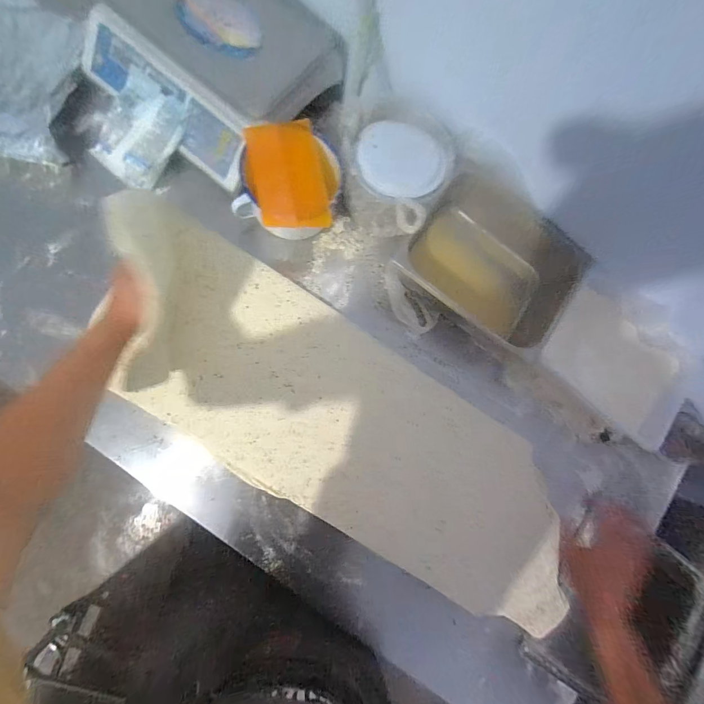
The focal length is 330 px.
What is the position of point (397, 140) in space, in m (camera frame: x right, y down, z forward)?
(0.082, -0.383, 0.596)

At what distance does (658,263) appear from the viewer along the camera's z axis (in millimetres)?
691

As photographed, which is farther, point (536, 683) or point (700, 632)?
point (700, 632)

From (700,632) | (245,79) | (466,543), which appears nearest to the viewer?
(245,79)

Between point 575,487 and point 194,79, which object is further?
point 575,487

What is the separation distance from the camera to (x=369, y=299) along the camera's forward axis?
662 millimetres

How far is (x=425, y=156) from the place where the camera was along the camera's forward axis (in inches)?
23.50

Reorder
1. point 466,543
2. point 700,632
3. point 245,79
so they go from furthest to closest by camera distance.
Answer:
point 700,632 → point 466,543 → point 245,79

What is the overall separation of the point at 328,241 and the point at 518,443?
556 mm

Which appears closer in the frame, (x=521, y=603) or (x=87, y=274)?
(x=87, y=274)

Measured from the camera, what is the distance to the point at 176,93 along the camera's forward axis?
1.848 feet

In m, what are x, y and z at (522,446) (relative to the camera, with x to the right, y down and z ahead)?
(0.345, 0.191, 0.665)

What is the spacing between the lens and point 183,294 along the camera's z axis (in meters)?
0.579

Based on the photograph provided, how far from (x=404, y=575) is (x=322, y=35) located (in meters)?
1.001

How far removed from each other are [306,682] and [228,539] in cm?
26.5

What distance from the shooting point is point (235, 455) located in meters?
0.586

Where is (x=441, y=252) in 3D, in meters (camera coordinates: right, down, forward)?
(0.208, -0.233, 0.766)

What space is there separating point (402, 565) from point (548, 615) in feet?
1.039

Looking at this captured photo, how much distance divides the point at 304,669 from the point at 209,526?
28.8 centimetres

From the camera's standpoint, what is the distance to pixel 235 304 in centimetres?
60.5

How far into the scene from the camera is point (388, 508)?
0.611m

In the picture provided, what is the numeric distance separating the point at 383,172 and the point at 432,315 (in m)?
0.278

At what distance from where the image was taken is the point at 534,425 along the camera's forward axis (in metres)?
0.702
